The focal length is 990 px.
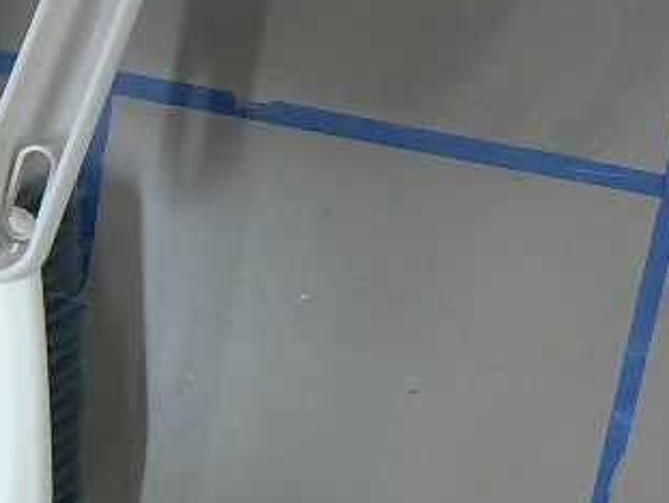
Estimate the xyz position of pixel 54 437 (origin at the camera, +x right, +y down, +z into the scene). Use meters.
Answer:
(-0.117, 0.079, 0.446)

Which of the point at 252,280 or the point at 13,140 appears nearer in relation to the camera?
the point at 13,140

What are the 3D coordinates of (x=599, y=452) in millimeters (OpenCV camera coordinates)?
(116, 89, 427)

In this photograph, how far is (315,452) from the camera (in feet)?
1.461

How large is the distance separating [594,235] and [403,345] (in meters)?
0.095

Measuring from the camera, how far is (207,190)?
1.419 ft

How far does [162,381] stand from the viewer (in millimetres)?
450

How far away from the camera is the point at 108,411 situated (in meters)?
0.456

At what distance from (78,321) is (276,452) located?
10.2cm

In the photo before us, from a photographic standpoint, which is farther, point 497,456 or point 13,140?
point 497,456

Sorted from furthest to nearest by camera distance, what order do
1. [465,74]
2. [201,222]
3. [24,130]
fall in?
[201,222] > [465,74] > [24,130]

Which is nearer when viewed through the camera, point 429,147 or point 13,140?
point 13,140

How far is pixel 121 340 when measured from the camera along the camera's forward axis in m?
0.449

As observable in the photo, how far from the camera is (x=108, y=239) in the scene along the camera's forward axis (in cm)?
44.3

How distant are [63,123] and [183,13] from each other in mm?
85

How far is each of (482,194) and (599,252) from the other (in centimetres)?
5.5

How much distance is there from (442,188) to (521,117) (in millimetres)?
45

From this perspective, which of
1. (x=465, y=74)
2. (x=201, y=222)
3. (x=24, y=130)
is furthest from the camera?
(x=201, y=222)

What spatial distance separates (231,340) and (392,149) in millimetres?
109

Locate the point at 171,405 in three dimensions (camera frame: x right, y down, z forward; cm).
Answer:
(-7.0, 6.7, 45.1)

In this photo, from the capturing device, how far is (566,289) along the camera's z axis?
41.7cm

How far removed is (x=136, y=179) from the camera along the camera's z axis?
43.6 centimetres

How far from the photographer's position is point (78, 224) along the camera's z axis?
0.442 m
